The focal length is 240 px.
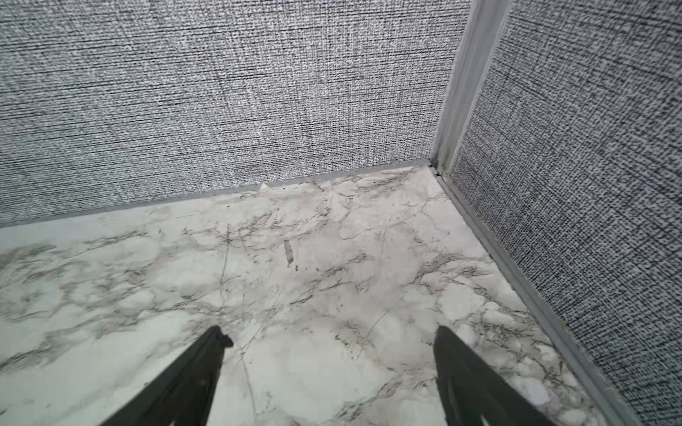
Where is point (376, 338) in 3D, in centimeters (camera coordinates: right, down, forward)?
(5.4, 14.7, 27.8)

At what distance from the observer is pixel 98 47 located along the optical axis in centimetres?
32.7

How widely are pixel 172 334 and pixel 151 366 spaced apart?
3.3 cm

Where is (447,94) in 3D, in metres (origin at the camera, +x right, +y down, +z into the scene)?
(0.221, -0.193, 0.449)

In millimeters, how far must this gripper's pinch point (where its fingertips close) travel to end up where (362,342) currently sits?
211

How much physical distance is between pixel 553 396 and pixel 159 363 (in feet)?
1.370

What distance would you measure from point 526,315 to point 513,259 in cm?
11.7

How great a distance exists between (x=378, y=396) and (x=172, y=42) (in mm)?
493

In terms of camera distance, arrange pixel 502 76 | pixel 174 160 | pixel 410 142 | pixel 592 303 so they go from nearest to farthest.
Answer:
pixel 592 303 < pixel 502 76 < pixel 174 160 < pixel 410 142

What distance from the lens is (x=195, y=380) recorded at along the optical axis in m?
0.076

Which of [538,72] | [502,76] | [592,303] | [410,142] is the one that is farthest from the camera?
[410,142]

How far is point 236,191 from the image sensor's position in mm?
461

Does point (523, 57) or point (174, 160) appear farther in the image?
point (174, 160)

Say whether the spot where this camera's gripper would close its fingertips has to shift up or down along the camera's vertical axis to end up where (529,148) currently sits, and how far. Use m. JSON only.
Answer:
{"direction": "up", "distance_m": 0.124}

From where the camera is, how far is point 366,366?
0.261 m

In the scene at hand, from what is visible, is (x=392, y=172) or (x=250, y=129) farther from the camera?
(x=392, y=172)

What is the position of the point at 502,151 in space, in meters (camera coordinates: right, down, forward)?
(0.274, -0.079, 0.378)

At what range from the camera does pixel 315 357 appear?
0.881 feet

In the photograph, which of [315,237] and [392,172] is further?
[392,172]

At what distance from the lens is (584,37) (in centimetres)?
25.7

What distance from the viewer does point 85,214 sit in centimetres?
44.1

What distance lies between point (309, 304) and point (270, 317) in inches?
2.01

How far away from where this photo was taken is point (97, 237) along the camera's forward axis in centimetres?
39.9

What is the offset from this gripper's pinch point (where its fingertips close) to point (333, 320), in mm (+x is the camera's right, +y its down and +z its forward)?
(4, 84, 200)

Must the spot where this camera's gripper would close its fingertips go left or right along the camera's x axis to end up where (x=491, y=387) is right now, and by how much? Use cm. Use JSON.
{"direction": "right", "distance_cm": 4.4}

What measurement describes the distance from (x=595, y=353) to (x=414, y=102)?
417mm

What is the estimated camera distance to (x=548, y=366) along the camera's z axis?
0.827ft
